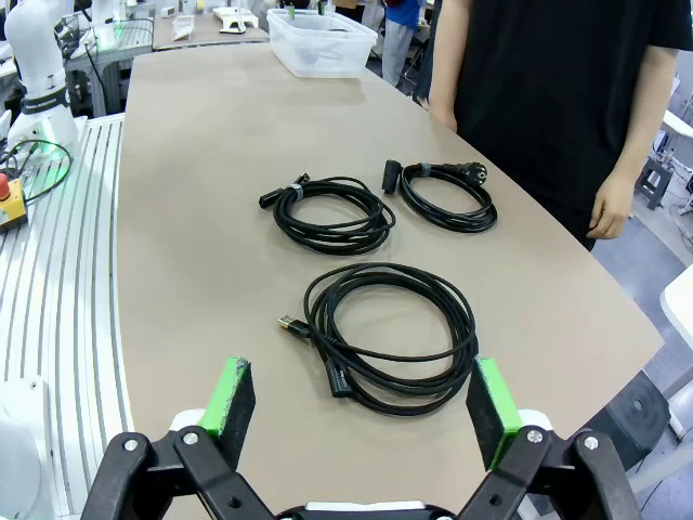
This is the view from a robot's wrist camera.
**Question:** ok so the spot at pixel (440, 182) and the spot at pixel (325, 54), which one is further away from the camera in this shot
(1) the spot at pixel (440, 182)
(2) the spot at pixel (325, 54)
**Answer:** (2)

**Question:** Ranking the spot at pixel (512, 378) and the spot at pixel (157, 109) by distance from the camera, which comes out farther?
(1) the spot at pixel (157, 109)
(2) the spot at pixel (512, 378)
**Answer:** (1)

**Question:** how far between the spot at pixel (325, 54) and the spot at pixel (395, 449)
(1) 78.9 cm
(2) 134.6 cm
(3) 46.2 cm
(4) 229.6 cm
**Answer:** (1)

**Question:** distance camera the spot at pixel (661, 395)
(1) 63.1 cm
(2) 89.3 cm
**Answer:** (2)

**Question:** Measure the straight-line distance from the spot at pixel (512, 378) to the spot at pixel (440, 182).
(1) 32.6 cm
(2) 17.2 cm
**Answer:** (1)

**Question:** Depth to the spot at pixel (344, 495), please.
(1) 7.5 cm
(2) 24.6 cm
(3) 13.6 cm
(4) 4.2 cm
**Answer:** (2)

